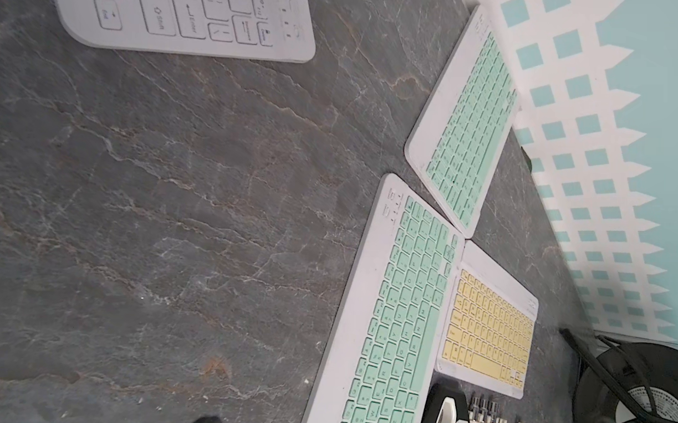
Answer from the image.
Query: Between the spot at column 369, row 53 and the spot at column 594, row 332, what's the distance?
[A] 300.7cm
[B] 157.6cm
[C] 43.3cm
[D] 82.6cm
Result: D
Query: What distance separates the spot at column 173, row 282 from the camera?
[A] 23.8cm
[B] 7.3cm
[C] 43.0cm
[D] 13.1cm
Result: A
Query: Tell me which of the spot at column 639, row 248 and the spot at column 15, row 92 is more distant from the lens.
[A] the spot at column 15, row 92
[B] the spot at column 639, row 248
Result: B
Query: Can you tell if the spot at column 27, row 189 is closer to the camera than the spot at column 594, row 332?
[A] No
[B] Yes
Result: B
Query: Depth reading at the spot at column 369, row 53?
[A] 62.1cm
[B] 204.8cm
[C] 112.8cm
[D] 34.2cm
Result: D
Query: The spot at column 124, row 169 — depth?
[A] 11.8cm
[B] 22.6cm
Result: B
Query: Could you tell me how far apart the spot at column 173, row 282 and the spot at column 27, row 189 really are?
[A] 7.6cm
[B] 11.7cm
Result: A
